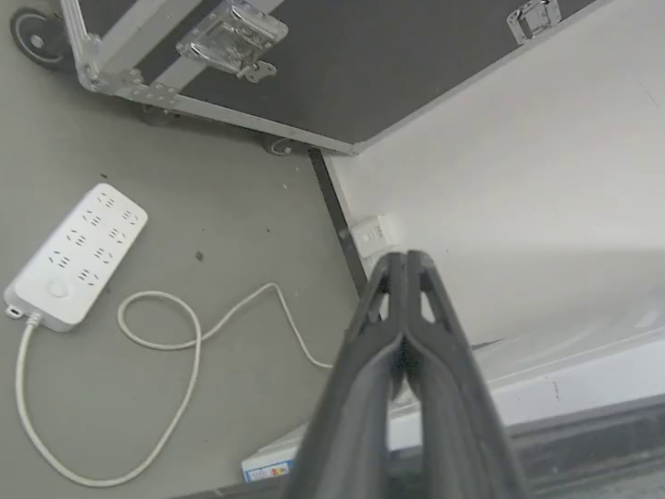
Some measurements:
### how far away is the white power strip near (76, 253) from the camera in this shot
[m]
0.700 m

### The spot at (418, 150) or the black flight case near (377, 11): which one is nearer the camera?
the black flight case near (377, 11)

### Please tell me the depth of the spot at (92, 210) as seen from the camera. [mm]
751 mm

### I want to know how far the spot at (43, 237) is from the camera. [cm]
70.3 cm

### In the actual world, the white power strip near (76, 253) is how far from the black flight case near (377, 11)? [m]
0.572 m

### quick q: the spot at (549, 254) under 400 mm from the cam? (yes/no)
no

